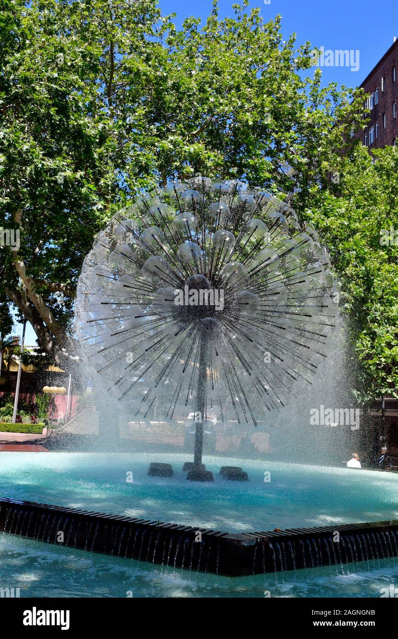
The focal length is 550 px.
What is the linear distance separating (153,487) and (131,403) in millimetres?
6095

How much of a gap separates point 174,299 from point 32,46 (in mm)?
13652

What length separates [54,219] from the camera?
18.9m

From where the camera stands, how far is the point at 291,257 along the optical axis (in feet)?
38.5

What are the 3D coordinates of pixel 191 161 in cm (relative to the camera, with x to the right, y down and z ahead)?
(-28, -613, 2144)

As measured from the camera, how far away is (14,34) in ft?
59.7

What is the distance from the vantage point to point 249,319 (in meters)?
11.2

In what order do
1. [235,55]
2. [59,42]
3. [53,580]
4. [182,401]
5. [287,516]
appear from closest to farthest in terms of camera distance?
[53,580] < [287,516] < [182,401] < [59,42] < [235,55]

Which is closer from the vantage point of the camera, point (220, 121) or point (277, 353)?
point (277, 353)

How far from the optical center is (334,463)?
24.6 meters

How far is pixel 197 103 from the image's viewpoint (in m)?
22.2

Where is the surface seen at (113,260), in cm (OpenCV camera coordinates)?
(-180, -125, 1168)

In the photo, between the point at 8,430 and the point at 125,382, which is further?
the point at 8,430

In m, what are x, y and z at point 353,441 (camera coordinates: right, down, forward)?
(7.80, 6.17, 28.00)

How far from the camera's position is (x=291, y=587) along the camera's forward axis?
5.98m

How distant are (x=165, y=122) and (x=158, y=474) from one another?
15.6m

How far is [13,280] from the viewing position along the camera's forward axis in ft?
74.8

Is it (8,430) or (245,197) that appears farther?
(8,430)

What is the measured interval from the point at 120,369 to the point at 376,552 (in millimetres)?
6706

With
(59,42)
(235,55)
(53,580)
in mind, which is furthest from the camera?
(235,55)

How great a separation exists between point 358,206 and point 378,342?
836 cm

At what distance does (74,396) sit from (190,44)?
3106 cm

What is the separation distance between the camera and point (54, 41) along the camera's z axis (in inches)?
770
